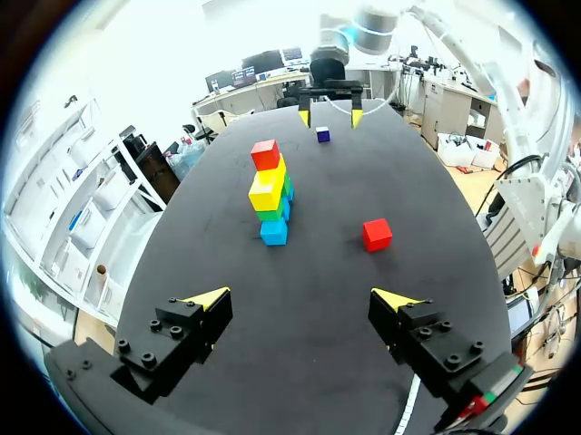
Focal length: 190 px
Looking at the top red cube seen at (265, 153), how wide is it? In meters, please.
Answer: 0.034 m.
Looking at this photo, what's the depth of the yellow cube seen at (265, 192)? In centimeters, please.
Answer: 22.1 cm.
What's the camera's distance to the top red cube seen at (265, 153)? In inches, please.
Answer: 9.0 in.
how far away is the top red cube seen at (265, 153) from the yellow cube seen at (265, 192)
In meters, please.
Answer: 0.053 m.
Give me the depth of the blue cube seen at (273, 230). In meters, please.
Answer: 0.259 m.
